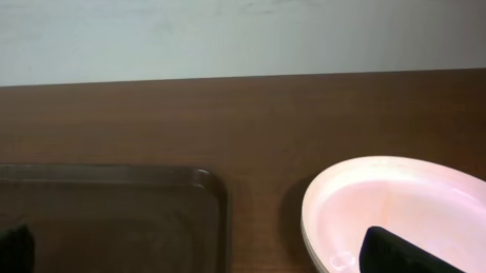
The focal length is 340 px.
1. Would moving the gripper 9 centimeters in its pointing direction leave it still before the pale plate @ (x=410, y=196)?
yes
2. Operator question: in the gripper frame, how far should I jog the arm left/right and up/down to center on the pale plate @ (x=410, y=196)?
right by 20.8 centimeters and down by 13.6 centimeters
